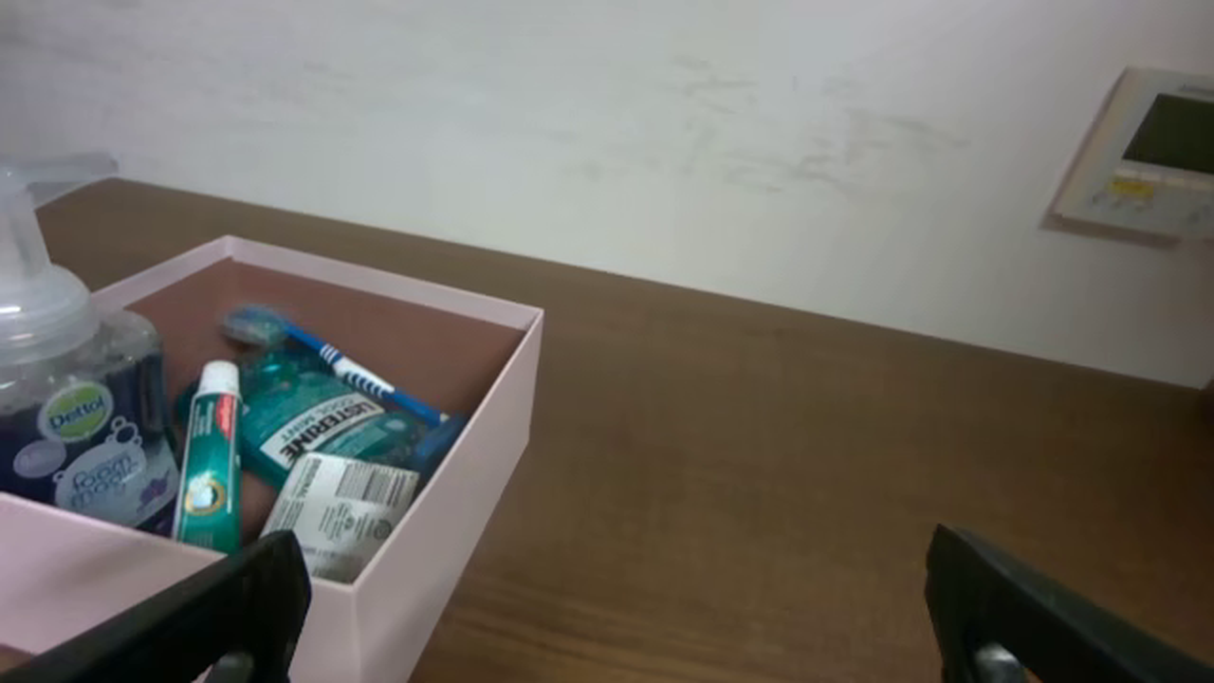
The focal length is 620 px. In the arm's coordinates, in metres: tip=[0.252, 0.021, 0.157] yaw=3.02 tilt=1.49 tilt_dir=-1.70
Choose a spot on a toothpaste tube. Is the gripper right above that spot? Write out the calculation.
Toothpaste tube: pixel (209, 496)
Spot straight below the gripper: below the picture
Error right in the picture ~ -0.154 m
Error up in the picture ~ 0.133 m
Picture right, in the arm's axes = (cos(yaw), sin(yaw)) = (cos(3.02), sin(3.02)) = (-0.993, 0.121)
Picture up, in the arm's axes = (-sin(yaw), cos(yaw)) = (-0.121, -0.993)
Move = error right * picture right + error up * picture up = -0.154 * (-0.993, 0.121) + 0.133 * (-0.121, -0.993) = (0.137, -0.151) m
Target = tip + move = (0.252, 0.021) + (0.137, -0.151) = (0.389, -0.130) m
Distance to move = sqrt(0.137**2 + (-0.151)**2) = 0.204 m
Lined up (within 0.02 m)? 0.204 >= 0.02, so no
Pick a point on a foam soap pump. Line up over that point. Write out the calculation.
Foam soap pump: pixel (86, 439)
Spot straight below the gripper: below the picture
Error right in the picture ~ -0.184 m
Error up in the picture ~ 0.116 m
Picture right, in the arm's axes = (cos(yaw), sin(yaw)) = (cos(3.02), sin(3.02)) = (-0.993, 0.121)
Picture up, in the arm's axes = (-sin(yaw), cos(yaw)) = (-0.121, -0.993)
Move = error right * picture right + error up * picture up = -0.184 * (-0.993, 0.121) + 0.116 * (-0.121, -0.993) = (0.169, -0.137) m
Target = tip + move = (0.252, 0.021) + (0.169, -0.137) = (0.421, -0.116) m
Distance to move = sqrt(0.169**2 + (-0.137)**2) = 0.218 m
Lined up before the move (within 0.02 m)? 0.218 >= 0.02, so no
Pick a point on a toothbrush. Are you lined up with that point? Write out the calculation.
Toothbrush: pixel (255, 323)
Spot straight below the gripper: below the picture
Error right in the picture ~ -0.188 m
Error up in the picture ~ 0.248 m
Picture right, in the arm's axes = (cos(yaw), sin(yaw)) = (cos(3.02), sin(3.02)) = (-0.993, 0.121)
Picture up, in the arm's axes = (-sin(yaw), cos(yaw)) = (-0.121, -0.993)
Move = error right * picture right + error up * picture up = -0.188 * (-0.993, 0.121) + 0.248 * (-0.121, -0.993) = (0.157, -0.269) m
Target = tip + move = (0.252, 0.021) + (0.157, -0.269) = (0.409, -0.248) m
Distance to move = sqrt(0.157**2 + (-0.269)**2) = 0.311 m
Lined up (within 0.02 m)? 0.311 >= 0.02, so no
